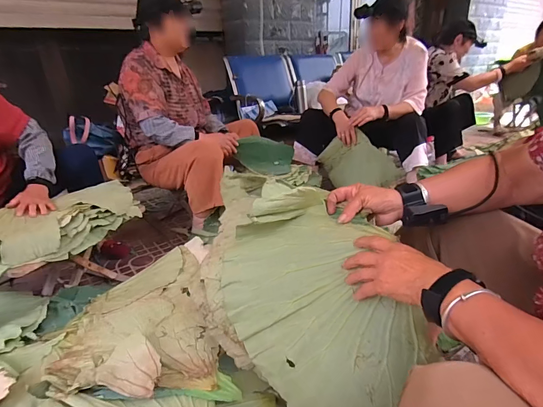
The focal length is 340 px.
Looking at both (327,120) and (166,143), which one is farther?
(327,120)

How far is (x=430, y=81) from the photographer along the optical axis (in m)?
2.57

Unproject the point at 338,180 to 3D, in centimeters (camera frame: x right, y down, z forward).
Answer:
(39.8, -12.9, 200.8)

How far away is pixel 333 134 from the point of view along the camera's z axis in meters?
1.91

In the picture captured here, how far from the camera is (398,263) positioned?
0.44 m

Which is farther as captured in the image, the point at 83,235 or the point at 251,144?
the point at 251,144

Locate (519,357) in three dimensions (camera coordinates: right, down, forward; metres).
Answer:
(0.210, 0.130, 0.275)

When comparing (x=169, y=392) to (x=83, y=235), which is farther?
(x=83, y=235)

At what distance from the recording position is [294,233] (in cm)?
60.2

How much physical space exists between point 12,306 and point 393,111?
5.917 ft

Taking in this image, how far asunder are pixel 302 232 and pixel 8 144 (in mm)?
1273

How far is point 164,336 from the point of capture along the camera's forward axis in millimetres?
674

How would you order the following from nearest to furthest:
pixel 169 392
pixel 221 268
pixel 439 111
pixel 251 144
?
pixel 169 392, pixel 221 268, pixel 251 144, pixel 439 111

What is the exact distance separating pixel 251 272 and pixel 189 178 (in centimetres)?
96.0

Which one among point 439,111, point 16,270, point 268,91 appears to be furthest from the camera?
point 268,91

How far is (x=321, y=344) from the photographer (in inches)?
20.74

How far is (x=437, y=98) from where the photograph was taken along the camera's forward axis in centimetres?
260.9

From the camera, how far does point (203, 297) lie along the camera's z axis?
63.2cm

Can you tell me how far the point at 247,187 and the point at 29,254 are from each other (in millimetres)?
667

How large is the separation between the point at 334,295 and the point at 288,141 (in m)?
1.65

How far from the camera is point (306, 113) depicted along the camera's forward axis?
6.629 feet

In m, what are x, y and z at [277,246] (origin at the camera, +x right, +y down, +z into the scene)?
(0.011, 0.078, 0.595)

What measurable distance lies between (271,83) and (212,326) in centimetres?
230.6
